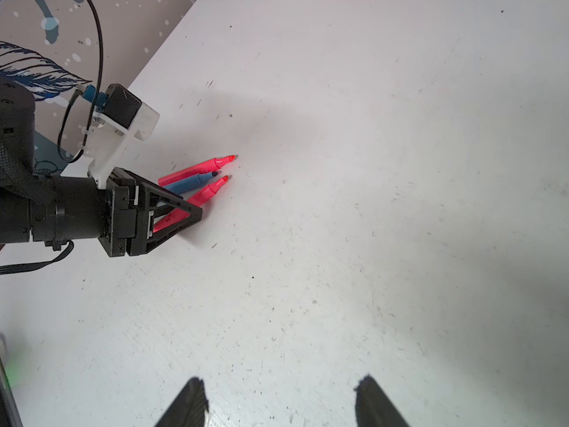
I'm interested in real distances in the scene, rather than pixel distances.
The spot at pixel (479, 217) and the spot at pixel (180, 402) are 0.255 metres apart.
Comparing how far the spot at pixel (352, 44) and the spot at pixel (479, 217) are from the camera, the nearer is the spot at pixel (479, 217).
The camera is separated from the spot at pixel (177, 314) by 0.322 metres.
